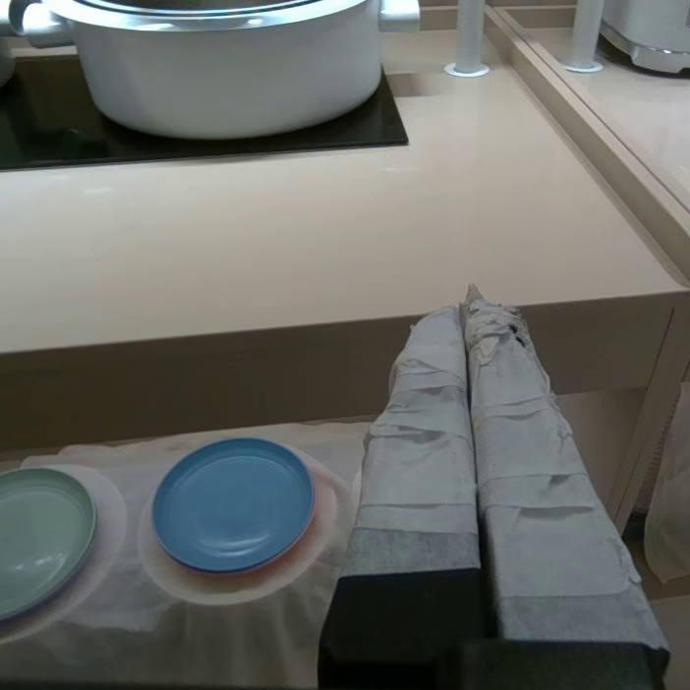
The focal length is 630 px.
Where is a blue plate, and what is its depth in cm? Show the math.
Location: (232, 507)
Edges: (153, 505), (313, 505)
Span in the image = 313 - 153 = 160 px
Physical span ~ 19.1 cm
Depth = focal length * physical span / span in the image = 630 * 19.1 / 160 = 75.2 cm
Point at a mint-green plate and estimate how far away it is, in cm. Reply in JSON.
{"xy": [4, 544], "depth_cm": 74.1}
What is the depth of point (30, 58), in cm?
80.6
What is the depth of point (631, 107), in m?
0.693
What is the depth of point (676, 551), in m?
0.803
